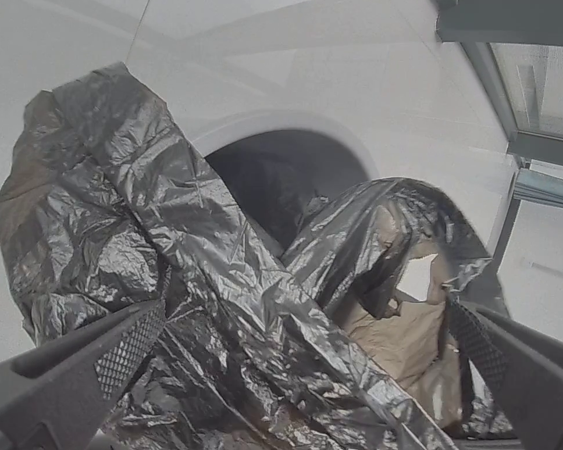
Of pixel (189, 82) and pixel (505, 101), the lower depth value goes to pixel (189, 82).
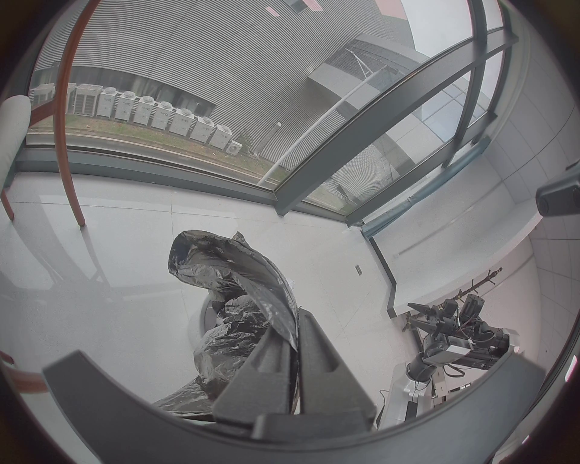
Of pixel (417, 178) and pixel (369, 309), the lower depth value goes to pixel (369, 309).
